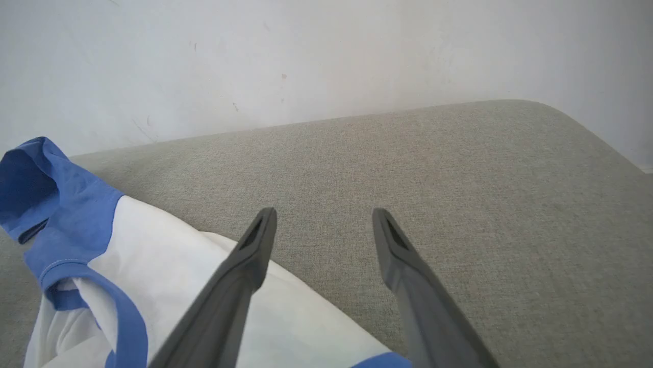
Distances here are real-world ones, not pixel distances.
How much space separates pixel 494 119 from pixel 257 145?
13.29 inches

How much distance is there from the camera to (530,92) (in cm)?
46.8

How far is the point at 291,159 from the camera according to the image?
1.068 ft

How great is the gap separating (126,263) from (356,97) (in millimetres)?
450

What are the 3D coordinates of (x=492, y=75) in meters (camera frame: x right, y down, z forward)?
(0.312, -0.198, 0.457)

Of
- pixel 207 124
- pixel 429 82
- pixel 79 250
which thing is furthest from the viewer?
pixel 207 124

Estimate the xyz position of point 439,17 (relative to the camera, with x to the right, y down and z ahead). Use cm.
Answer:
(19.0, -27.0, 40.5)

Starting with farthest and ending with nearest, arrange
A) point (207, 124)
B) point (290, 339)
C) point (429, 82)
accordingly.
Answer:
point (207, 124), point (429, 82), point (290, 339)

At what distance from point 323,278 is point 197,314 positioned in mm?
143

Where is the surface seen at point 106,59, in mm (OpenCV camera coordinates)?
(-443, -252, 500)

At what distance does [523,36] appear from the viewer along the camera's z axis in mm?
407

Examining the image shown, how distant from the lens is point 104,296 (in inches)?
7.24

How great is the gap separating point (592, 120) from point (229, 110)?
30.14 inches

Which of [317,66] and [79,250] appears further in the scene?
[317,66]

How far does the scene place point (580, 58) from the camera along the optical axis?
41.7 centimetres

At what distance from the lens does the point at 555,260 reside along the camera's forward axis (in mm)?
182

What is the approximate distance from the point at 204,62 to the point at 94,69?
0.251 meters

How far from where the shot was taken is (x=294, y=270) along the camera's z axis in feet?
0.669

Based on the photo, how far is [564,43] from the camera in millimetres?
406

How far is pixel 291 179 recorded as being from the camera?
0.293 metres

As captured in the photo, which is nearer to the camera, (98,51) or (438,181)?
(438,181)

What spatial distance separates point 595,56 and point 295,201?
58.0 cm

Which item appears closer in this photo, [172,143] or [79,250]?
[79,250]
